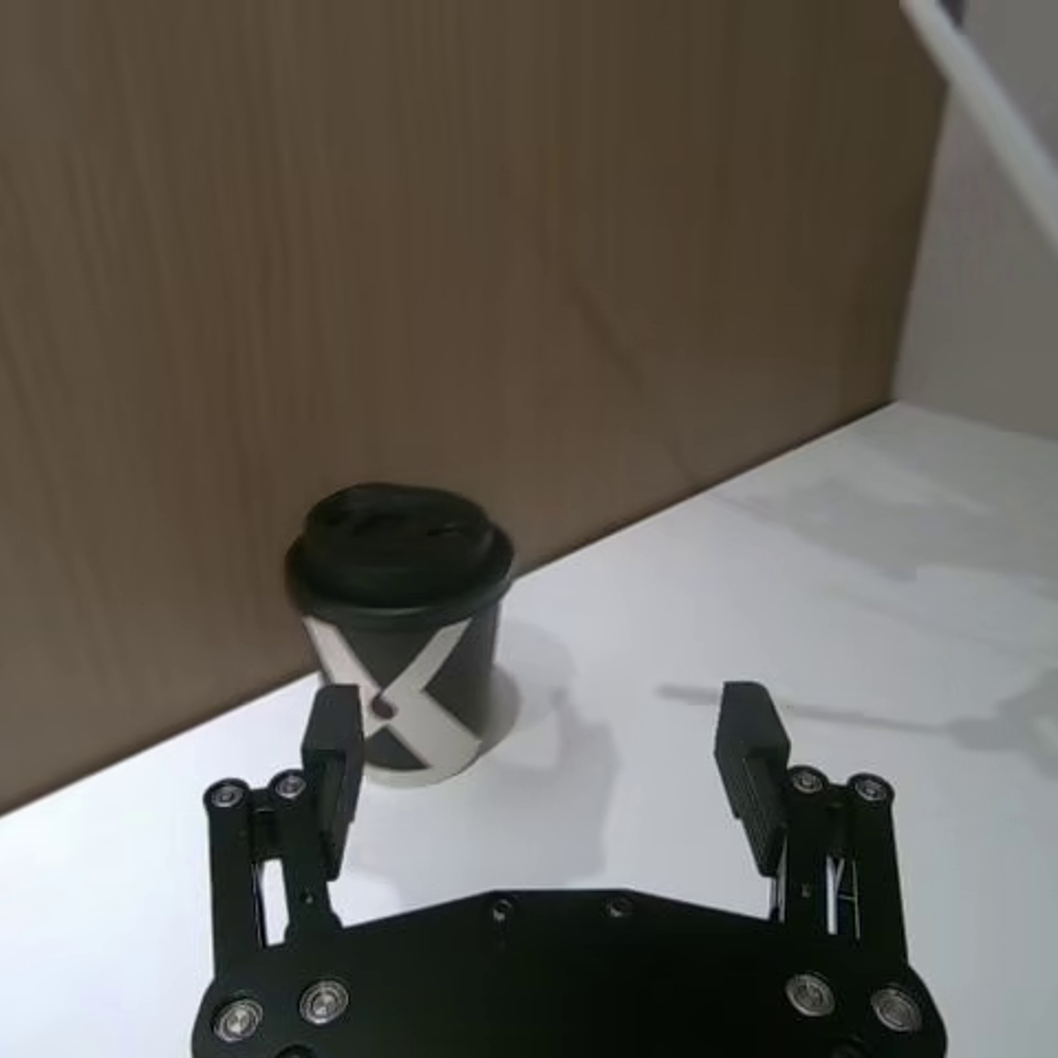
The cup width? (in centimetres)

around 7.5 cm

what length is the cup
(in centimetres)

around 11.6 cm

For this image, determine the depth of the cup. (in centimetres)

around 32.2 cm

